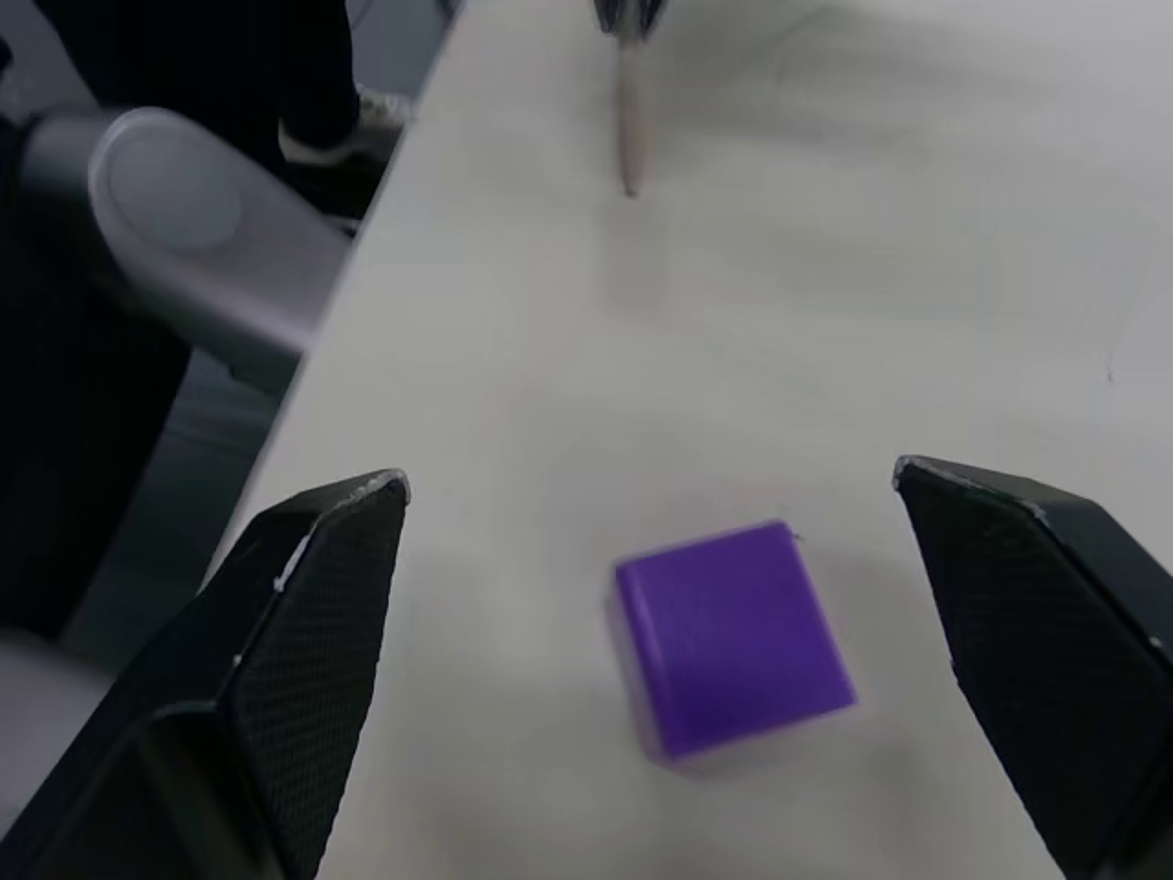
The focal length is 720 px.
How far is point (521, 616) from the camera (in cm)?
11.7
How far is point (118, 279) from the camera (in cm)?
30.9
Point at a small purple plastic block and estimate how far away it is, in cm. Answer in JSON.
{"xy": [739, 660], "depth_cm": 10.3}
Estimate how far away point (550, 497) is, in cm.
12.9
